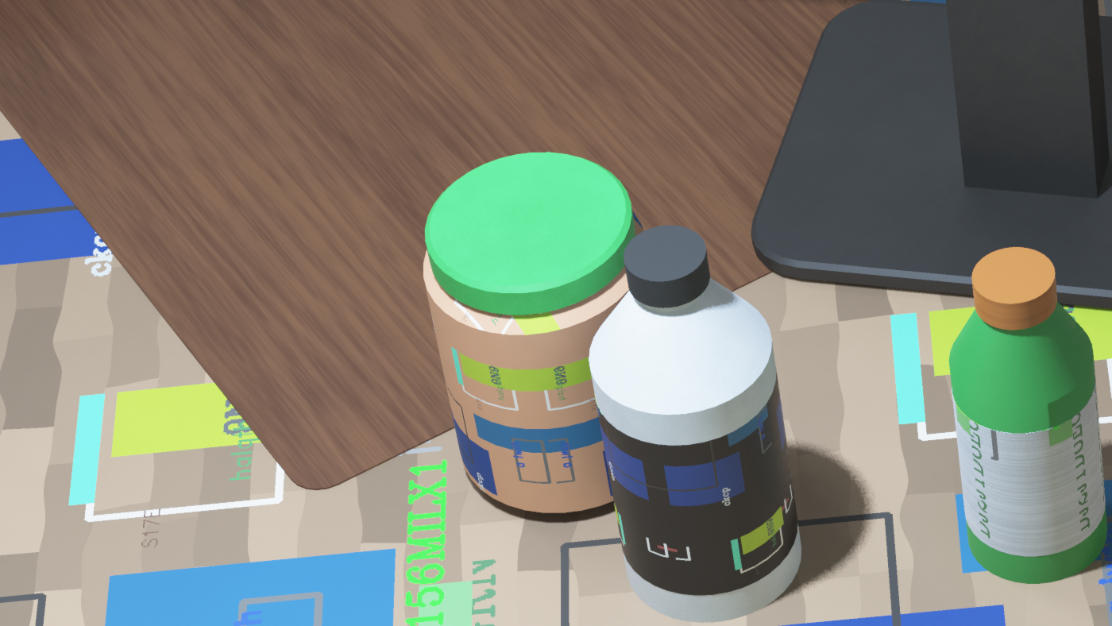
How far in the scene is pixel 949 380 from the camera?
73.15 inches

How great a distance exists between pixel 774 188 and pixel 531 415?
0.659 feet

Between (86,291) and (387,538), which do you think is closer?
(387,538)

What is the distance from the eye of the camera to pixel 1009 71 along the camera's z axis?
1873 millimetres

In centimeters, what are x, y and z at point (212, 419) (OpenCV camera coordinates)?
(-13.8, 4.3, 189.8)

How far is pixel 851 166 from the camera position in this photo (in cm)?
194.2

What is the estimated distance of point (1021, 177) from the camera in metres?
1.91

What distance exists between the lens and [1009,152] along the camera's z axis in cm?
190.4

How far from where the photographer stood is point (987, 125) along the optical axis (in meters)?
1.90

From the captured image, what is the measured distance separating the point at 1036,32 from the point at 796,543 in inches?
9.10

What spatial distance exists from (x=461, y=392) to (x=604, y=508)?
7.7 centimetres

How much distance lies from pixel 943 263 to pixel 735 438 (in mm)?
205

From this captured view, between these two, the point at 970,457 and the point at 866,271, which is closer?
the point at 970,457

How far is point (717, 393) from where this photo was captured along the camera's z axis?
5.596 ft

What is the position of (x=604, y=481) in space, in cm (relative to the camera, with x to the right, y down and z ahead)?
(1.9, 6.5, 181.6)

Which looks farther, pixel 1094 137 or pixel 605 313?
pixel 1094 137

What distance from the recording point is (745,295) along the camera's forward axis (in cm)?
190.9

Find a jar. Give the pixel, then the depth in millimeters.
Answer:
(528, 321), 1759 millimeters
